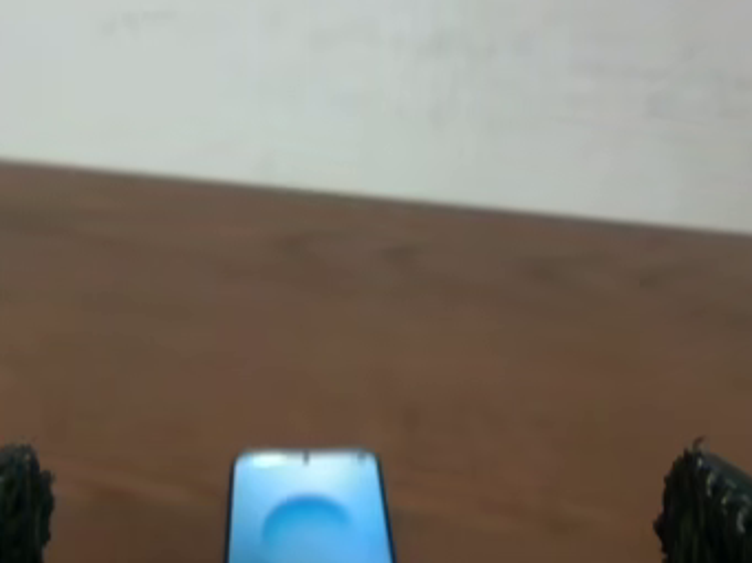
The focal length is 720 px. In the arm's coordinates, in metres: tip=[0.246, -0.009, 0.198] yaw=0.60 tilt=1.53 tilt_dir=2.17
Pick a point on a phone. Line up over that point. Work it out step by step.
Phone: pixel (309, 559)
Going straight down, the gripper lands: below the picture
Offset right in the picture ≈ 0.000 m
Offset up in the picture ≈ 0.143 m
Picture right, in the arm's axes = (cos(yaw), sin(yaw)) = (cos(0.60), sin(0.60)) = (0.825, 0.565)
Picture up, in the arm's axes = (-sin(yaw), cos(yaw)) = (-0.565, 0.825)
Move = offset right × picture right + offset up × picture up = 0.000 × (0.825, 0.565) + 0.143 × (-0.565, 0.825) = (-0.081, 0.118) m
Goal = tip + move = (0.246, -0.009) + (-0.081, 0.118) = (0.165, 0.109) m
Distance to move = √((-0.081)² + 0.118²) = 0.143 m
Lined up already (within 0.02 m)? 0.143 ≥ 0.02, so no
